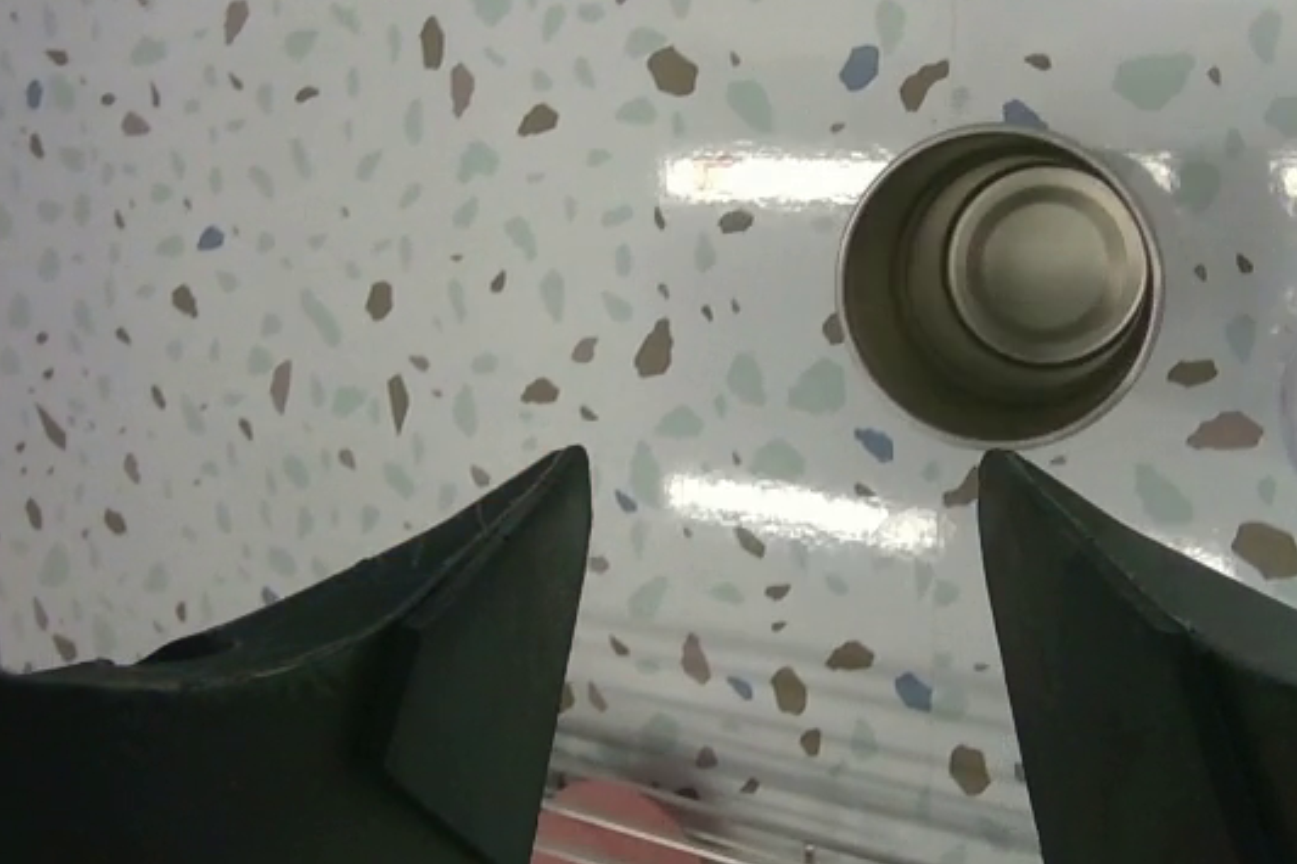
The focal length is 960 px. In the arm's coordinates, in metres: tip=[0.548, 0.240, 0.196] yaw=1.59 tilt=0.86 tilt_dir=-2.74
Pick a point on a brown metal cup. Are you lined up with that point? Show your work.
Brown metal cup: pixel (996, 281)
Going straight down, the gripper lands at: (954, 389)
Gap right in the picture ~ 0.004 m
Gap up in the picture ~ 0.028 m
Picture right, in the arm's axes = (cos(yaw), sin(yaw)) = (cos(1.59), sin(1.59)) = (-0.019, 1.000)
Picture up, in the arm's axes = (-sin(yaw), cos(yaw)) = (-1.000, -0.019)
Move = gap right * picture right + gap up * picture up = 0.004 * (-0.019, 1.000) + 0.028 * (-1.000, -0.019) = (-0.028, 0.003) m
New position = tip + move = (0.548, 0.240) + (-0.028, 0.003) = (0.520, 0.243) m
Distance to move = sqrt((-0.028)**2 + 0.003**2) = 0.028 m
Lined up (within 0.02 m)? 0.028 >= 0.02, so no
